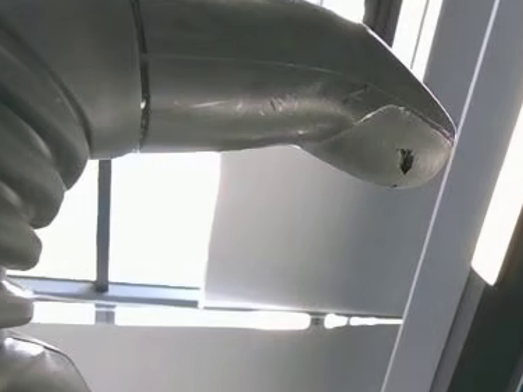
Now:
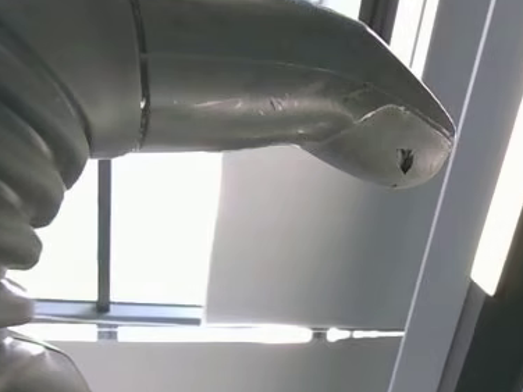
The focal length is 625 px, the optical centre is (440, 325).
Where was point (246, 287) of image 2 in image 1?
[245, 270]
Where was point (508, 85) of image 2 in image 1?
[513, 75]
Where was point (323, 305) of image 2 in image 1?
[321, 288]
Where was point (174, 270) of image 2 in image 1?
[172, 254]
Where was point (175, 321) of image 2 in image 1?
[173, 303]
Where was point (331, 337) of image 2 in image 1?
[329, 323]
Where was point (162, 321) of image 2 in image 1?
[160, 304]
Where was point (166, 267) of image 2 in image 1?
[165, 250]
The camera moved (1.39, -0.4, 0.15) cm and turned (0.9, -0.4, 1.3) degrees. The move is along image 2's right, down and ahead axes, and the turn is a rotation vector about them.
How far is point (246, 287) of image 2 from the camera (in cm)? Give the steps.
In image 1: (245, 270)
Lens distortion: small
With the camera's turn undone = (245, 270) rotated by (-0.9, 0.4, -1.3) degrees = (249, 284)
Disparity in x = 249 − 246 = 3 px, too small to triangulate
Estimated depth ≈ 257.4 cm
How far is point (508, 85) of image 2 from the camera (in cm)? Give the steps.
In image 1: (513, 75)
Lens distortion: small
With the camera's turn undone = (513, 75) rotated by (-0.9, 0.4, -1.3) degrees = (511, 84)
Disparity in x = 511 − 508 = 3 px, too small to triangulate
Estimated depth ≈ 246.0 cm
